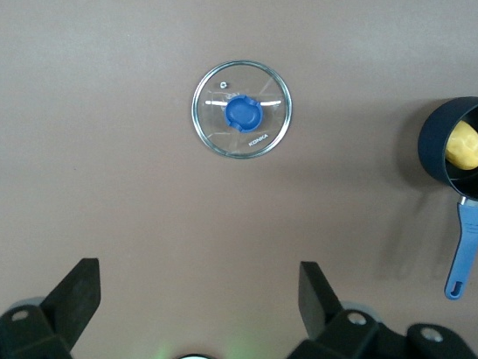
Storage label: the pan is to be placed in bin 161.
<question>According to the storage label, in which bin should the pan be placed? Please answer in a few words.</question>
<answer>Bin 161</answer>
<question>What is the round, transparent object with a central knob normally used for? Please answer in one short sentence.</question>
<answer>It is normally used to cover a pot or pan during cooking.</answer>
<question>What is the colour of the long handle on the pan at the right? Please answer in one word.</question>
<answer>Blue</answer>
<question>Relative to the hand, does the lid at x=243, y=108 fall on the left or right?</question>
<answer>right</answer>
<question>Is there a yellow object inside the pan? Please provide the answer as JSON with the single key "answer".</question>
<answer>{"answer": "yes"}</answer>
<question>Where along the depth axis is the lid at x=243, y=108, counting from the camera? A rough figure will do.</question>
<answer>around 54 cm</answer>
